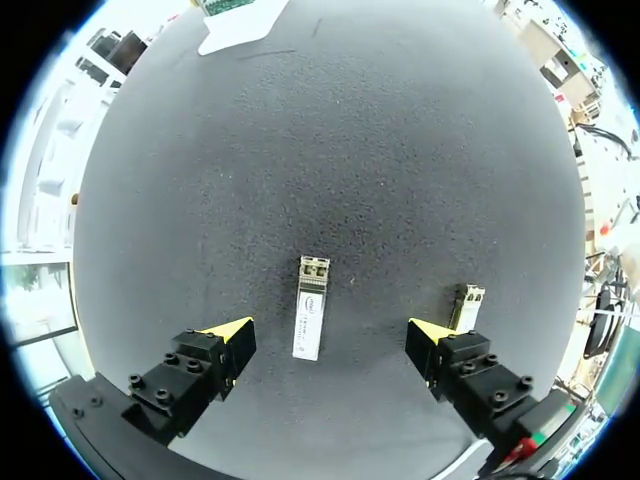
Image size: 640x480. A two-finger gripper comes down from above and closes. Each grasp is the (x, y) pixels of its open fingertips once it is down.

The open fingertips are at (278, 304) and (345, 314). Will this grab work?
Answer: Yes

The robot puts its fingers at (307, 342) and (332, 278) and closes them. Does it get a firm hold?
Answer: No

